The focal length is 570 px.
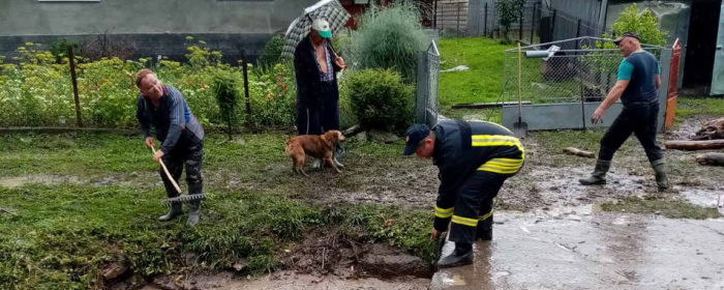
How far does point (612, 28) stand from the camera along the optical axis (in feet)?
36.5

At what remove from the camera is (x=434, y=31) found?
12773mm

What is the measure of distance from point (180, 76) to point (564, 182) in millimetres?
6692

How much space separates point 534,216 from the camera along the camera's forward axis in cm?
546

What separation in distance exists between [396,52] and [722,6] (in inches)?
293

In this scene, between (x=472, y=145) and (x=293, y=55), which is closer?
(x=472, y=145)

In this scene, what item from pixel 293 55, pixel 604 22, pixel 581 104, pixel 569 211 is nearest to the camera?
pixel 569 211

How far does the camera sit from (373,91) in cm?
824

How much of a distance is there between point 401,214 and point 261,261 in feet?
4.66

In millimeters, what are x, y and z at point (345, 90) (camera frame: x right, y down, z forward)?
(-261, -882, 9188)

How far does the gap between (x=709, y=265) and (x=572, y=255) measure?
100 centimetres

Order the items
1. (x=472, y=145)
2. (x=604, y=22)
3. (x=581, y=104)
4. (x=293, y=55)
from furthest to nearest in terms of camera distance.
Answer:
(x=604, y=22)
(x=581, y=104)
(x=293, y=55)
(x=472, y=145)

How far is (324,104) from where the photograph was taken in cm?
718

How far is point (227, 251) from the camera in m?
5.05

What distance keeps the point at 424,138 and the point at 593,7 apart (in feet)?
38.2

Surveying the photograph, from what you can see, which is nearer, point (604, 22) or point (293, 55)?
point (293, 55)

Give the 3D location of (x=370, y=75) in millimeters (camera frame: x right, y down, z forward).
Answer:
(130, -1036, 8391)

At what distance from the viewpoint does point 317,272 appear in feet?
16.2

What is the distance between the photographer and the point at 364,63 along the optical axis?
31.2 feet

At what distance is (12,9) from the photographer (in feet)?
46.8

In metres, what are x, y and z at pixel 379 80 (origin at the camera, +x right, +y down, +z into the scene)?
(0.25, -0.94, 8.26)

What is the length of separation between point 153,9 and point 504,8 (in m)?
12.6

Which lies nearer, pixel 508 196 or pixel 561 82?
pixel 508 196
